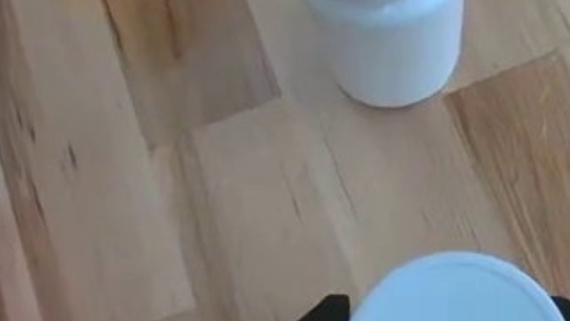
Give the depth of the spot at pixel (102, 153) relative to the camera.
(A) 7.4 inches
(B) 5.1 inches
(A) 7.4 inches
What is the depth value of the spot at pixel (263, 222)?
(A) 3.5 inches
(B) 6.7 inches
(B) 6.7 inches
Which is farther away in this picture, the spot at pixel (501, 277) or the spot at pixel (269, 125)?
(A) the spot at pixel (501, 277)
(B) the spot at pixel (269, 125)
(B) the spot at pixel (269, 125)
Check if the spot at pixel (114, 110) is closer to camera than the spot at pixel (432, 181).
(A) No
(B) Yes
(A) No
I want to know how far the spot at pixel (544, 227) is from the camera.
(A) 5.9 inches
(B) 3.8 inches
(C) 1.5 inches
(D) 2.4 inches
(A) 5.9 inches
